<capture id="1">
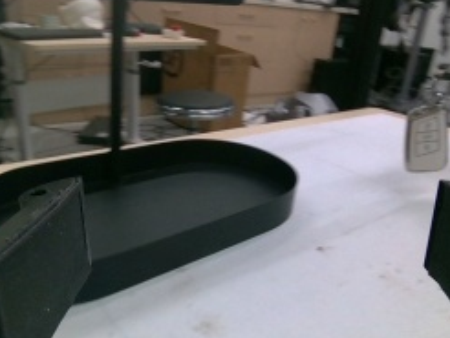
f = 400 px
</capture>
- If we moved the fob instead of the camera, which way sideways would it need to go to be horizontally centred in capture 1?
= left
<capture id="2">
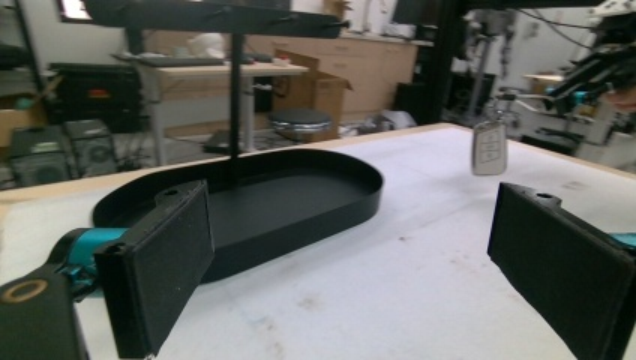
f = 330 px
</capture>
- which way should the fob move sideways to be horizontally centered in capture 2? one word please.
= left
